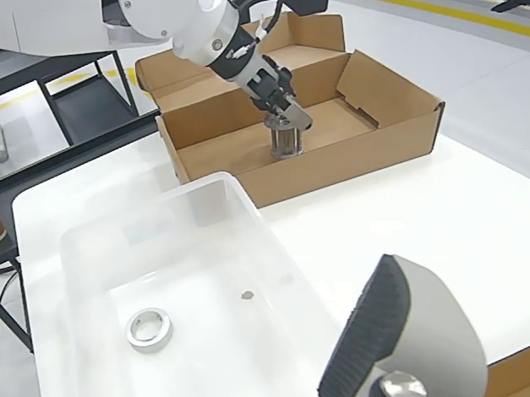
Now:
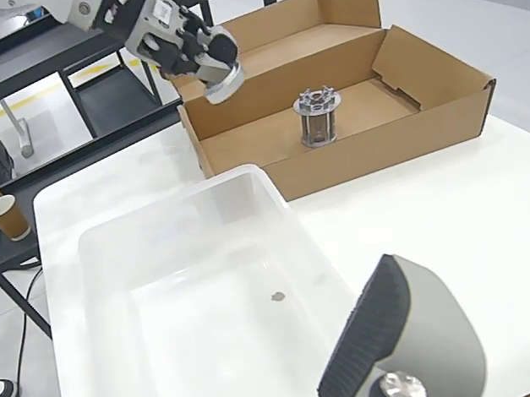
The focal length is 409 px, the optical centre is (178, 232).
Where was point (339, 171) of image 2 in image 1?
[305, 181]
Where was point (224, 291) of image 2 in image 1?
[198, 290]
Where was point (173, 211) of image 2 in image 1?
[152, 214]
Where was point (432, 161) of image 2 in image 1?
[388, 175]
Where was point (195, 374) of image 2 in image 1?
[170, 366]
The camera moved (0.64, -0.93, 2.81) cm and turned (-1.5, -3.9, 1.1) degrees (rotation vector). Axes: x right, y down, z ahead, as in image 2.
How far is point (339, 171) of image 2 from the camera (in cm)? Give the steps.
In image 1: (305, 181)
Lens distortion: small
Without the rotation = (305, 181) rotated by (1.5, 3.9, -1.1) degrees = (336, 166)
Disparity in y = 166 - 171 = -5 px, too small to triangulate
Depth by eye ~ 46.7 cm
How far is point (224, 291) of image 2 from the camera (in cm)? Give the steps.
In image 1: (198, 290)
Lens distortion: small
Without the rotation = (198, 290) rotated by (1.5, 3.9, -1.1) degrees = (227, 279)
Disparity in y = 279 - 291 = -12 px
Pixels from centre = 279 - 232 = 47 px
Depth = (focal length * move down - pixels from centre * move ahead) / disparity = (409 * (-0.93) - 47 * 2.81) / (-12) = (-380.37 - 132.07) / (-12) = -512.44 / (-12) = 42.7 cm
